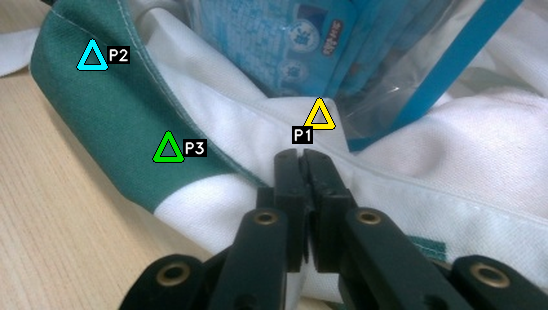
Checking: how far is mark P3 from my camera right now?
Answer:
It's roughly 13.3 cm from the lens.
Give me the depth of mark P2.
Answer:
I'd estimate 15.8 cm.
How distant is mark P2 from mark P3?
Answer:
My estimate is 7.9 cm.
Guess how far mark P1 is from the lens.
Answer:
Close to 15.3 cm.
